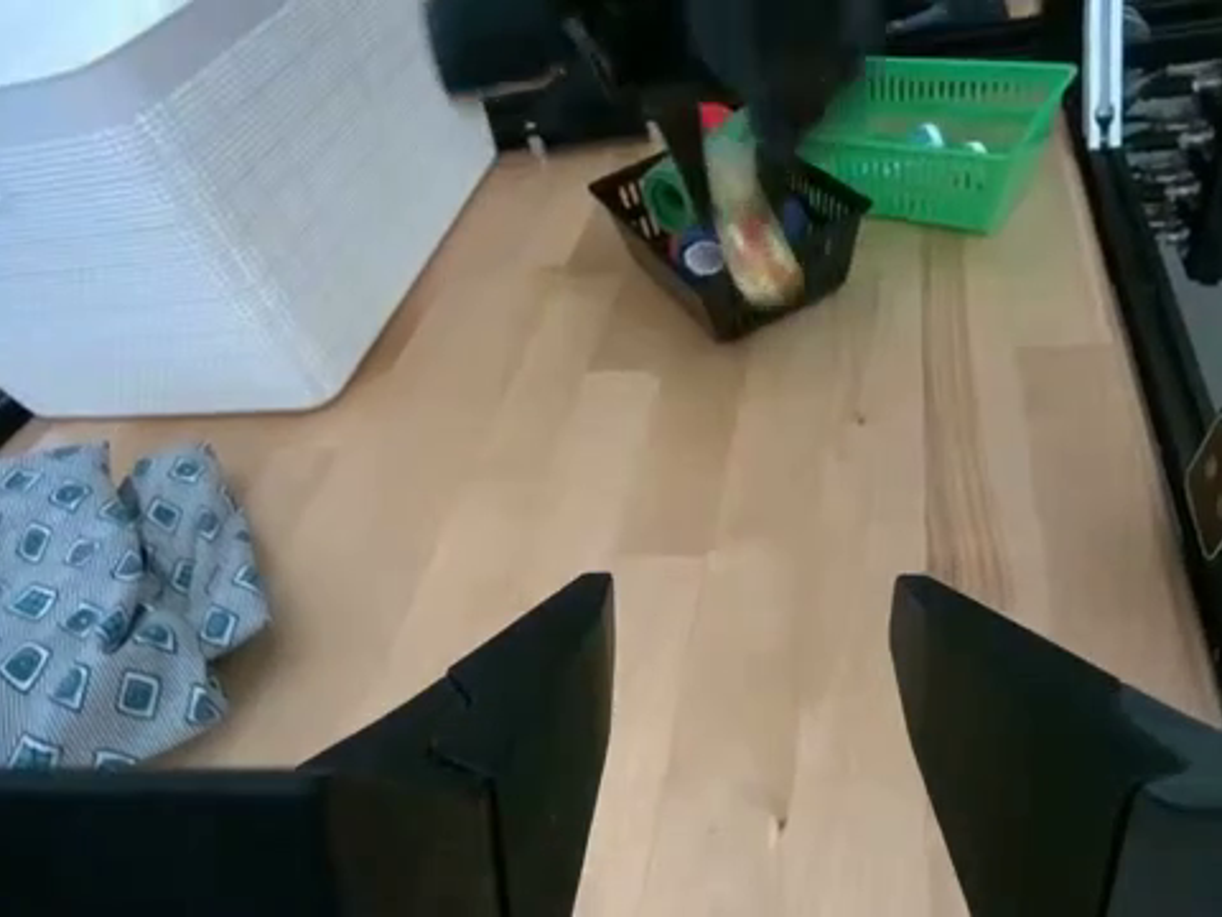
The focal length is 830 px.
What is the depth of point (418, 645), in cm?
36.8
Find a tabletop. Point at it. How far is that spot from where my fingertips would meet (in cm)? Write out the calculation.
Where the fingertips would meet: pixel (745, 611), depth ~ 11.0 cm
Tabletop: pixel (815, 485), depth ~ 38.8 cm
Forward = object depth - fingertip depth = 38.8 - 11.0 = 27.8 cm
Right of the fingertips ~ 5.9 cm
Down from the fingertips ~ -1.0 cm
Total distance = sqrt(forward**2 + right**2 + down**2) = sqrt(27.8**2 + 5.9**2 + (-1.0)**2) = 28.4 cm
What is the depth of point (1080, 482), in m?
0.363
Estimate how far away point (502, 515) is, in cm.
41.3
